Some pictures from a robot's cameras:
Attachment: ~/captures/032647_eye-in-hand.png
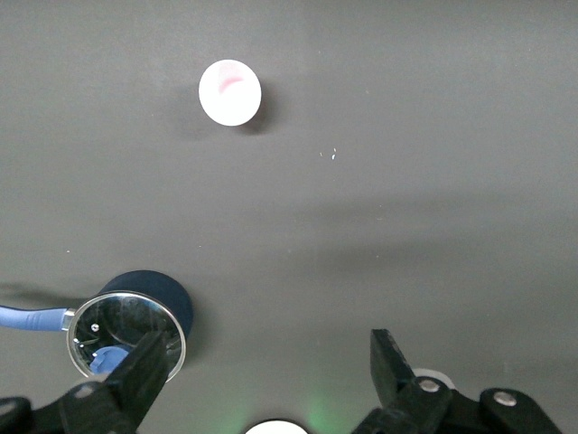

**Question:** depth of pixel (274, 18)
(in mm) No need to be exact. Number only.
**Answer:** 477

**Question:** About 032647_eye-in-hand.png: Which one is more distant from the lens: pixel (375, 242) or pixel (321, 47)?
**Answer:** pixel (375, 242)

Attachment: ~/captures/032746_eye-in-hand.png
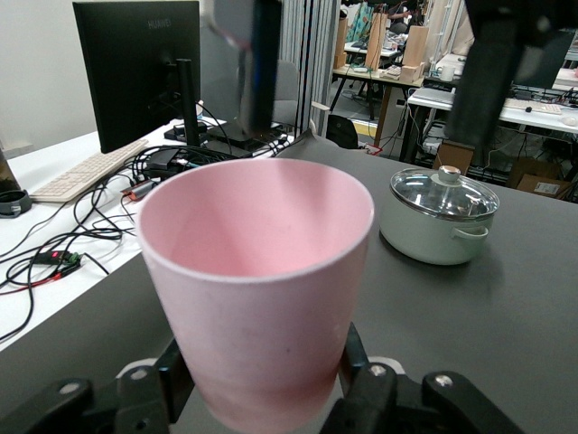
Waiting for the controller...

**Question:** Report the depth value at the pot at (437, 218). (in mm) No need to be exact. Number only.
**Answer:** 711

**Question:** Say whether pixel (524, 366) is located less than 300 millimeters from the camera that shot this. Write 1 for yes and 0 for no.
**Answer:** 0

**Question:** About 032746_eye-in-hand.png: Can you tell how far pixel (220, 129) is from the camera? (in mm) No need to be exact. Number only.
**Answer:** 1276

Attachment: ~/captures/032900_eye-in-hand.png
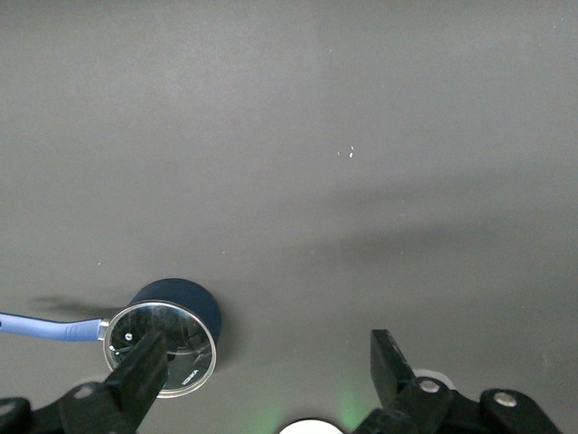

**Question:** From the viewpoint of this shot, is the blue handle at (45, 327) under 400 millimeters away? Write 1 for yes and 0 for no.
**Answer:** 0

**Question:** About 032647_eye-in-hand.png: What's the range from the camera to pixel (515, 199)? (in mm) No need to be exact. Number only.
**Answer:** 568

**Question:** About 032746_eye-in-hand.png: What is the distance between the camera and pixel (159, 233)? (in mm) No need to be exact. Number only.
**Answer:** 111

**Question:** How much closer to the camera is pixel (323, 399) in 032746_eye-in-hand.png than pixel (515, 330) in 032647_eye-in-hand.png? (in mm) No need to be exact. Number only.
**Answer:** 516

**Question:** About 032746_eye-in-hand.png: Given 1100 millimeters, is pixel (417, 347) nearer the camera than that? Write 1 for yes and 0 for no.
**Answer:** 1

